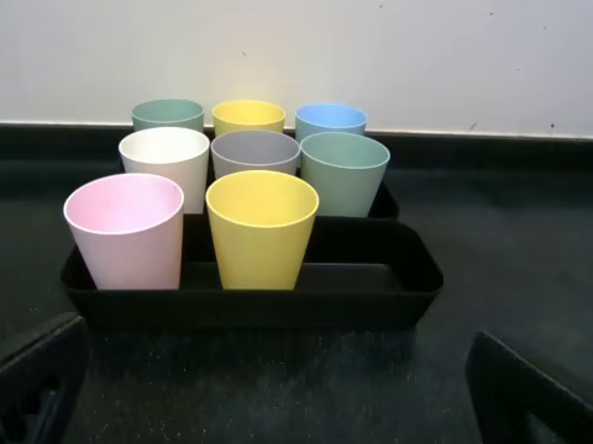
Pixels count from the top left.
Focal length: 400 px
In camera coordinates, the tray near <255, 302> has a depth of 271 millimetres.
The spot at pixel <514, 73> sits 502 millimetres from the camera.
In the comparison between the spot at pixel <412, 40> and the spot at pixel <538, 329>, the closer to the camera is the spot at pixel <538, 329>.
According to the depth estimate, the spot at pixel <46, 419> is 78 millimetres from the camera.
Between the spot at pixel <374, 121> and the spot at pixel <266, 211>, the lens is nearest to the spot at pixel <266, 211>.
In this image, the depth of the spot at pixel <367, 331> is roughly 300 millimetres.
